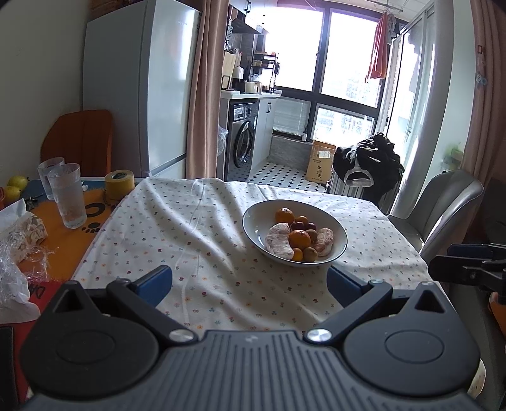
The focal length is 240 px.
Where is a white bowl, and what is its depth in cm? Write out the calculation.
Pixel: (259, 217)
Edges: (242, 218), (345, 248)
Apparent size = sqrt((345 - 242)**2 + (248 - 218)**2) = 107 px
Real size ~ 20.2 cm
Depth = focal length * real size / apparent size = 240 * 20.2 / 107 = 45.3 cm
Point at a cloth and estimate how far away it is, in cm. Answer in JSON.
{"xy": [183, 224], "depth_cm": 45.1}
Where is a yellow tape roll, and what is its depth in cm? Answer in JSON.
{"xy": [120, 184], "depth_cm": 50.8}
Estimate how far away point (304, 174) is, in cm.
277.9
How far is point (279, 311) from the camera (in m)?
0.32
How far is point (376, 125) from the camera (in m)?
2.41
